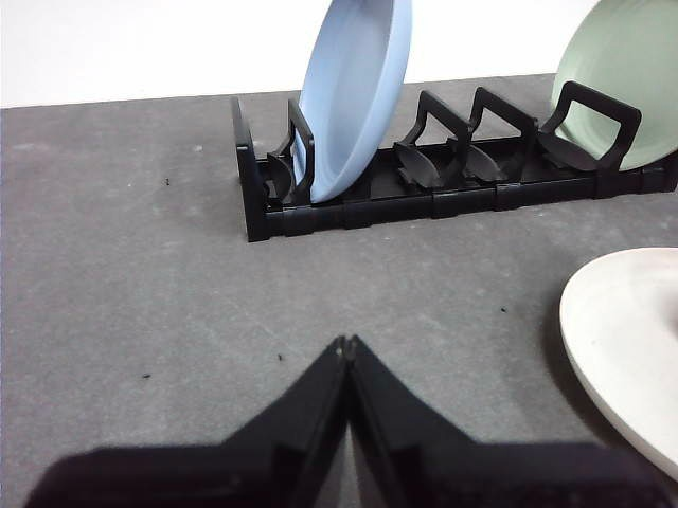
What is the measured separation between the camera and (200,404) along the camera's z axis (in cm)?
24.6

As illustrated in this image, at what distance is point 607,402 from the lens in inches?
8.67

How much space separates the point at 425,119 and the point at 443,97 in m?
0.25

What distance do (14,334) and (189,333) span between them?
0.10 meters

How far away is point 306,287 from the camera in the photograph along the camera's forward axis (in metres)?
0.33

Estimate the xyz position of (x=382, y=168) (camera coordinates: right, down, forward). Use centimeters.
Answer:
(3.6, -8.5, 47.4)

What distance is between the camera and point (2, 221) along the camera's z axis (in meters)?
0.39

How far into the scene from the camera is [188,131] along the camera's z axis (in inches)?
22.01

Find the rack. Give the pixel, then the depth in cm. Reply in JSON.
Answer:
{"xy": [424, 181], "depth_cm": 41.8}

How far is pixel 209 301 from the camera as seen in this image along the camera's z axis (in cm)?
31.2

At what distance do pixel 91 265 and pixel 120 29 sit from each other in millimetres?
417

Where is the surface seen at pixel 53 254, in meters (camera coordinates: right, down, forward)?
(-0.213, 0.000, 0.352)

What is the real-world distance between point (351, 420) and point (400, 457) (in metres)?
0.05

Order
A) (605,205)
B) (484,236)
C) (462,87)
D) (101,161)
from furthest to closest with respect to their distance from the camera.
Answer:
(462,87), (101,161), (605,205), (484,236)

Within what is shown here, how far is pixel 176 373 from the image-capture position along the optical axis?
0.863 feet

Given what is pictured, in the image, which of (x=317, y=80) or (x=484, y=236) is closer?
(x=484, y=236)

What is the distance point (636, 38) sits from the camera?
462mm

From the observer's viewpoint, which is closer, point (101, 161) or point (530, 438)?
point (530, 438)
